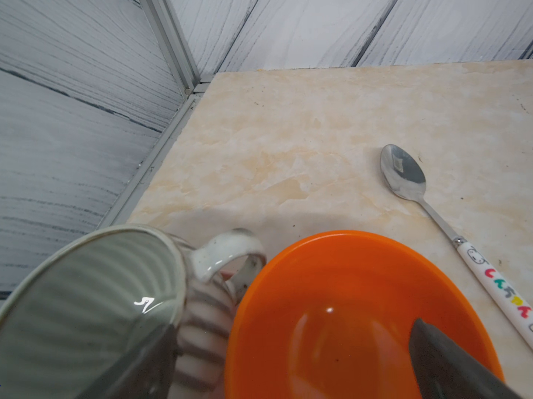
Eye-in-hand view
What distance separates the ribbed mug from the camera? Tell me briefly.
Close to 126 mm.

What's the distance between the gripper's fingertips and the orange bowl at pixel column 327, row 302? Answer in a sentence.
I'd put it at 67 mm.

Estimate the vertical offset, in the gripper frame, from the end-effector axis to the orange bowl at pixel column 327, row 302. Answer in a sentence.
The up/down move of the end effector in its own frame that lines it up with the orange bowl at pixel column 327, row 302 is 40 mm down.

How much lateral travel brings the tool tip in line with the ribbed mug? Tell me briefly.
103 mm left to line up with the ribbed mug.

